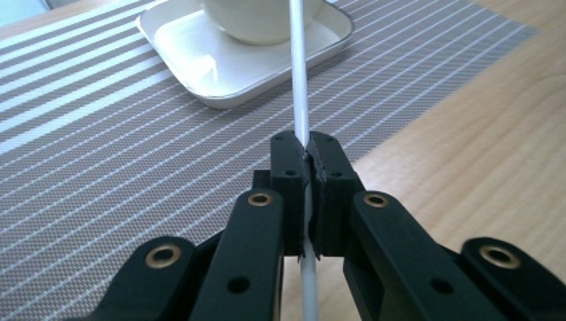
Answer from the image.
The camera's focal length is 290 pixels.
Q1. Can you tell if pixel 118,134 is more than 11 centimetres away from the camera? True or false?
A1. True

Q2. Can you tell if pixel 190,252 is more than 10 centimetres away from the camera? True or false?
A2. False

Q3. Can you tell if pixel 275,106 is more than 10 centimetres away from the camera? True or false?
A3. True

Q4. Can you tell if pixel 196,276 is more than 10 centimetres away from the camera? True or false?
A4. False

